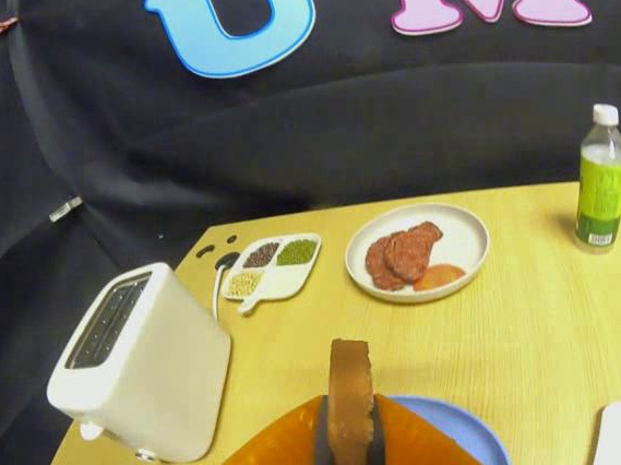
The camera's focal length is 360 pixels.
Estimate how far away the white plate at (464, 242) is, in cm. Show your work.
Actual size ~ 20.4 cm
Opposite edges: (346, 267), (489, 239)
Size in the image = sqrt((489 - 346)**2 + (267 - 239)**2) = 146 px
Depth = focal length * actual size / size in the image = 360 * 20.4 / 146 = 50.3 cm
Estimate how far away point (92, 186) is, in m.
0.712
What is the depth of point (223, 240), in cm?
69.9
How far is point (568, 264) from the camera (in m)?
0.408
